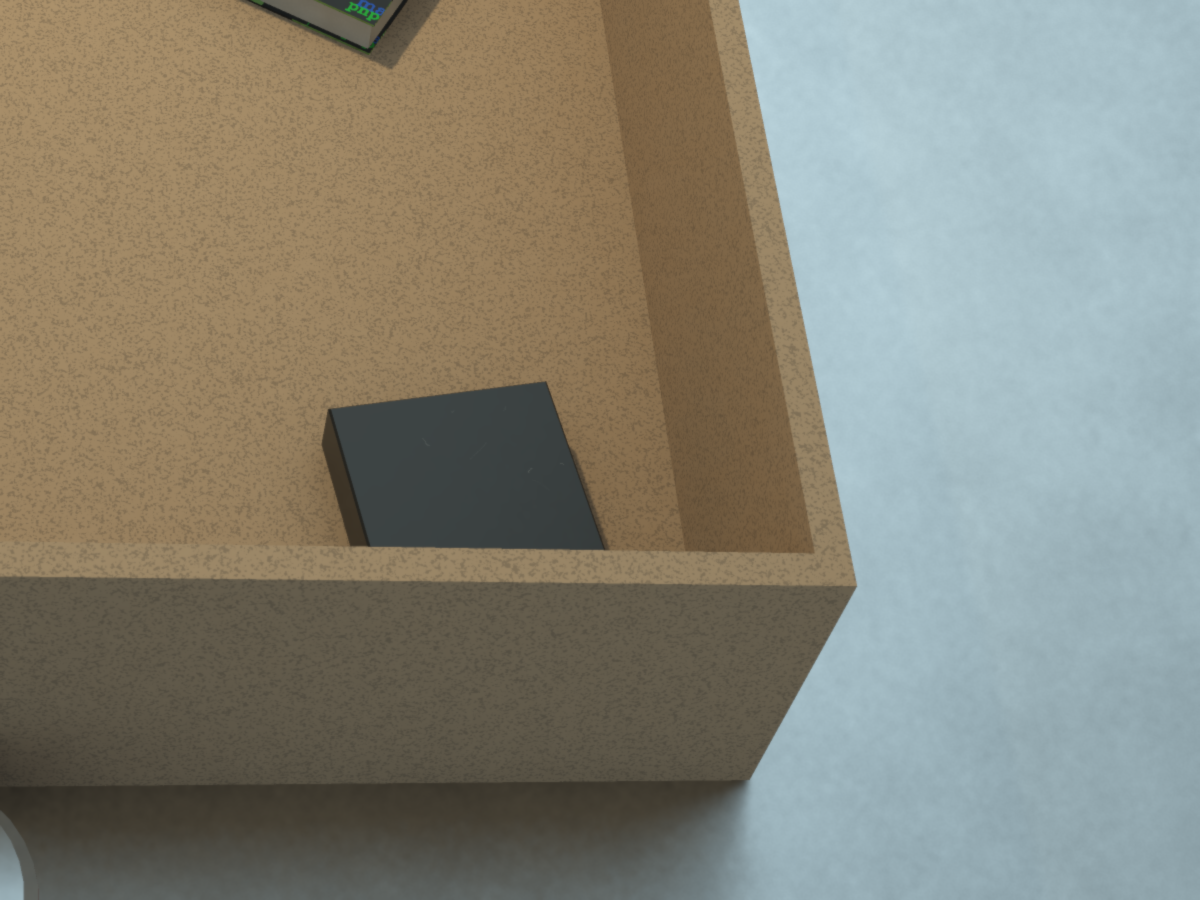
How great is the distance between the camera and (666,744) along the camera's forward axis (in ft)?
2.337

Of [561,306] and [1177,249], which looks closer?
[561,306]

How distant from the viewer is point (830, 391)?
2.758 feet

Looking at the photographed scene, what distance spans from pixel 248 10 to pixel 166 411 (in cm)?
19.5

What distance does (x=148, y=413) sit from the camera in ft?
2.529

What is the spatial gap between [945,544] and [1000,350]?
97mm

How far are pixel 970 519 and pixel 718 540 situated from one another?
0.121 m

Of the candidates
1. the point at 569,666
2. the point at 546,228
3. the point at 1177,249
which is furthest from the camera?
the point at 1177,249

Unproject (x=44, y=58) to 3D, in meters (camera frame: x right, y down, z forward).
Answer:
(-0.207, -0.146, 0.853)

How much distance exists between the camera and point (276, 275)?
2.677 ft

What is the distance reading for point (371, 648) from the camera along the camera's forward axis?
2.110ft

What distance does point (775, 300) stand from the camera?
700 mm

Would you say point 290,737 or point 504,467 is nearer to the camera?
point 290,737

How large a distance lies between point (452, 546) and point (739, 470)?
0.096m

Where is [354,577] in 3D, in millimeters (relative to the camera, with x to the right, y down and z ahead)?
(-66, 34, 613)

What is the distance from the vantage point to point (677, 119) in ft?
2.648

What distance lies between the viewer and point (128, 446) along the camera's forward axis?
76.2 cm

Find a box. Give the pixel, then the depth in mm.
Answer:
(459, 472), 755 mm
